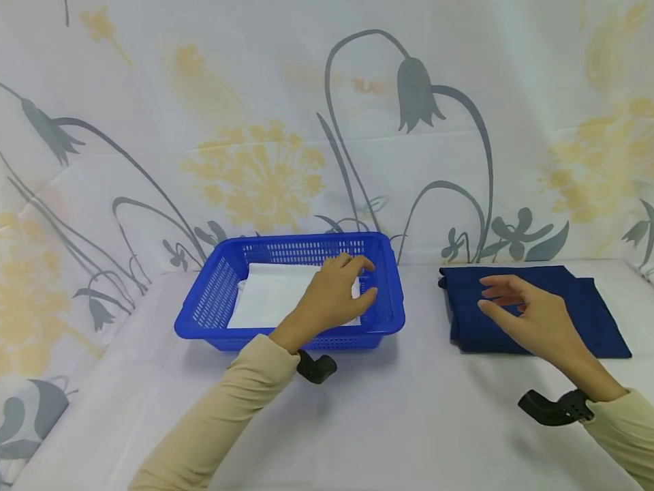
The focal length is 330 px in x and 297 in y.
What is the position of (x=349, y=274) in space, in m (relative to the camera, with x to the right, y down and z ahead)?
(0.029, 0.042, 0.423)

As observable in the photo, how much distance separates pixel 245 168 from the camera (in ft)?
1.962

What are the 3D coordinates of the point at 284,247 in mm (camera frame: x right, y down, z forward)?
(-91, 4, 704)

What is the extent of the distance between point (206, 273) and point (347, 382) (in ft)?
1.071

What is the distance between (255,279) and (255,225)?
0.123m

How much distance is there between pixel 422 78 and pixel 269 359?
46.2 cm

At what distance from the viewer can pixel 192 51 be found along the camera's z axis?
47.1 cm

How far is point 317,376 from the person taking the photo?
15.26 inches

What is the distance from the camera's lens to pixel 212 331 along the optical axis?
21.61 inches

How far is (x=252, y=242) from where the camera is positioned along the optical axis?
2.312 feet

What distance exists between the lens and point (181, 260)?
0.757m

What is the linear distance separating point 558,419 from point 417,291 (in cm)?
33.0

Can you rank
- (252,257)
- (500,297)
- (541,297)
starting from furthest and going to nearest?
1. (252,257)
2. (500,297)
3. (541,297)

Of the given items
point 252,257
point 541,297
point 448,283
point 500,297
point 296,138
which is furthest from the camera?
point 252,257

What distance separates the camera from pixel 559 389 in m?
0.474

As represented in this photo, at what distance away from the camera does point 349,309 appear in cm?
40.2

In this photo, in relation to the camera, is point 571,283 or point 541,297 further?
point 571,283

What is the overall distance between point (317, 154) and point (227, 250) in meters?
0.291

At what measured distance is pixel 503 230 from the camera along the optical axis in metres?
0.653

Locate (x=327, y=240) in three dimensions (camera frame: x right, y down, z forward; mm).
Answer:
(0, -10, 693)

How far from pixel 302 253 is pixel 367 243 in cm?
14.0

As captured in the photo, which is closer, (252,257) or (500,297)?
(500,297)

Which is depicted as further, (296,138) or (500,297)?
(296,138)
